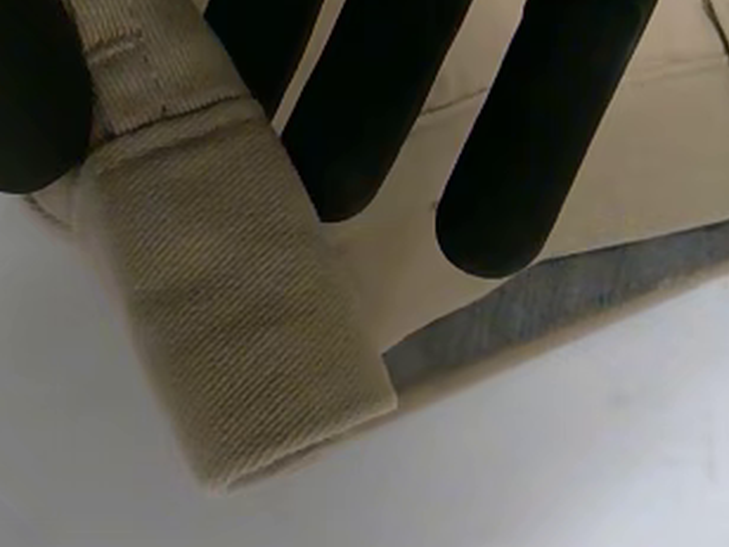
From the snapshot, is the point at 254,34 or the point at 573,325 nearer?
the point at 254,34

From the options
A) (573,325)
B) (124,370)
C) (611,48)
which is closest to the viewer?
(611,48)

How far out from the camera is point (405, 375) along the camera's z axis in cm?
20.0

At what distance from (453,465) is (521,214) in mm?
80

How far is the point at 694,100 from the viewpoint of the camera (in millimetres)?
255

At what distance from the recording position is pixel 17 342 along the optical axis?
0.163 meters

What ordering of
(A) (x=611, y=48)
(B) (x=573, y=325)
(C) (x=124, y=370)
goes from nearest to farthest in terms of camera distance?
(A) (x=611, y=48)
(C) (x=124, y=370)
(B) (x=573, y=325)

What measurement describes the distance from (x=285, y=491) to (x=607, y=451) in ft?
0.256

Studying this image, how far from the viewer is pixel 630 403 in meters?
0.226

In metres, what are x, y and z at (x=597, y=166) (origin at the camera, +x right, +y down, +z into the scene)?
(0.055, -0.026, 0.237)

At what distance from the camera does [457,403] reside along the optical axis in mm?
204

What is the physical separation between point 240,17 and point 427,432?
97 mm

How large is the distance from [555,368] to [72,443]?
0.358 ft

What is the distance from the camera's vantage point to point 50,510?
0.161 metres

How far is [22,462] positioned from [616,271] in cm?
14.1

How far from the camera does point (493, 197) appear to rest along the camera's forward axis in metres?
0.136

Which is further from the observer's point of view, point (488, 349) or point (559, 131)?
point (488, 349)

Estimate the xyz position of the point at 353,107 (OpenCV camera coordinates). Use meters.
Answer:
(-0.002, -0.025, 0.141)

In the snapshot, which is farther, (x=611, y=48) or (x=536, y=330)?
(x=536, y=330)

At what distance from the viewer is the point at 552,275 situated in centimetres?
22.4

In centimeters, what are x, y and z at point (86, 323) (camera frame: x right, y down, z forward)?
(-5.2, 0.9, 16.9)

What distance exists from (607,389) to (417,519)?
2.27 inches

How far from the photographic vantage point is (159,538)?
169mm
